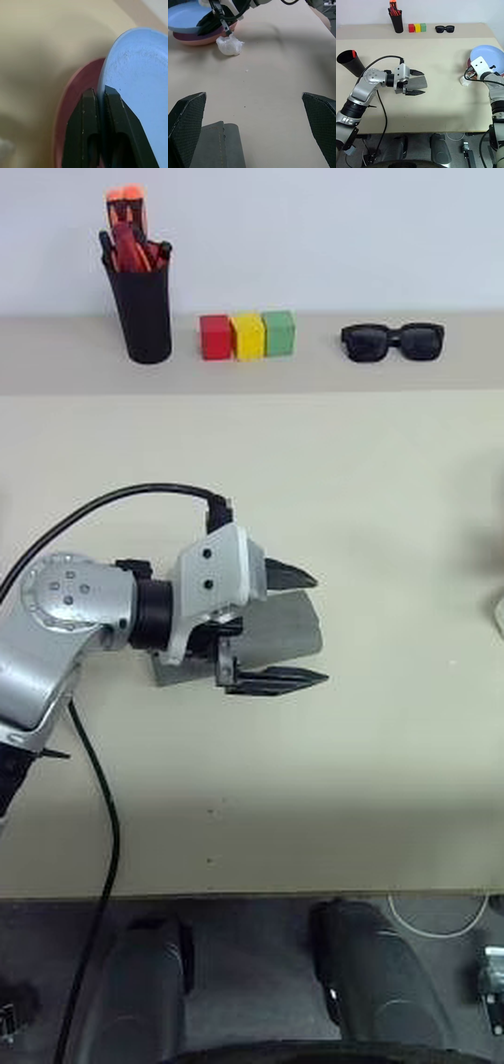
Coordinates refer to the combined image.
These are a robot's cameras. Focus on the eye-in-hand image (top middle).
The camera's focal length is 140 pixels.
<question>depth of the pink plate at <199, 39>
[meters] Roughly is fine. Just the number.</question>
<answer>0.33</answer>
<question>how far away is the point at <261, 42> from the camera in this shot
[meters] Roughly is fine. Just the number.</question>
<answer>0.33</answer>
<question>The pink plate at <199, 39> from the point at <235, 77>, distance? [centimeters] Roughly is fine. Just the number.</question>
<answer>15</answer>
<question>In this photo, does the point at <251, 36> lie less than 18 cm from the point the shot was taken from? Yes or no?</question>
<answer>No.</answer>
